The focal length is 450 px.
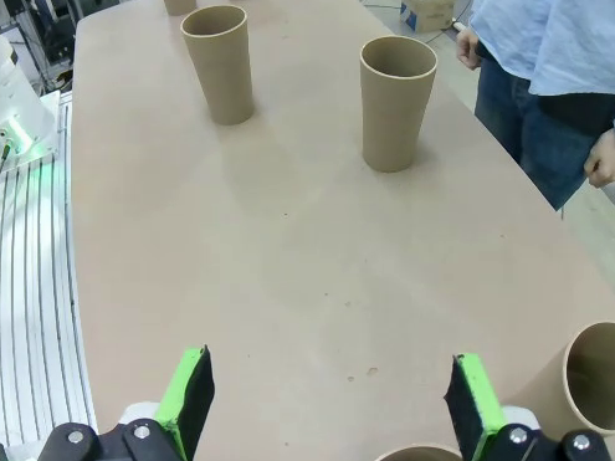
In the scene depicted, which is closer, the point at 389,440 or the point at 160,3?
the point at 389,440

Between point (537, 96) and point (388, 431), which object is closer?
point (388, 431)

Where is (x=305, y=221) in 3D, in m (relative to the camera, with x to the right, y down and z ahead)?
(-0.003, -0.010, 0.538)

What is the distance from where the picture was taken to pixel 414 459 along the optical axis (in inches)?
10.36

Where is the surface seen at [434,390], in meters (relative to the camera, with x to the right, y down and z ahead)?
(0.127, 0.160, 0.416)

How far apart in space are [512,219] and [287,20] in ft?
1.90

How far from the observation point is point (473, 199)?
1.792 feet

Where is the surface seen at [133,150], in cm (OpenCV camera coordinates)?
(-26.1, -11.8, 62.8)

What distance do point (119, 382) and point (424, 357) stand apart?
0.32 meters

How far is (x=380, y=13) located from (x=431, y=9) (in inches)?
14.47

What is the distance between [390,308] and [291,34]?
56.5 centimetres

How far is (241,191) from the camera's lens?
570 mm

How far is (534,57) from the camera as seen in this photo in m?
0.61

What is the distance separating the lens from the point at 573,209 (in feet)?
5.30

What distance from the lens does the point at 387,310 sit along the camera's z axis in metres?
0.47

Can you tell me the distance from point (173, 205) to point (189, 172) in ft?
0.19

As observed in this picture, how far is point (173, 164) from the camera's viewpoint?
605 millimetres

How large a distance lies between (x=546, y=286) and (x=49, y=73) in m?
2.62

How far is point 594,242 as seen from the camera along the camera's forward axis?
1.52 m

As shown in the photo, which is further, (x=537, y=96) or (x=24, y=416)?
(x=537, y=96)

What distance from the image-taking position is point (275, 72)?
0.71 metres

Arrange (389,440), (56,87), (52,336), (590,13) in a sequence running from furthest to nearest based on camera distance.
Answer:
(56,87)
(52,336)
(590,13)
(389,440)

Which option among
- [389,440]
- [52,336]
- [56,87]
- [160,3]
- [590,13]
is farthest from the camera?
[56,87]
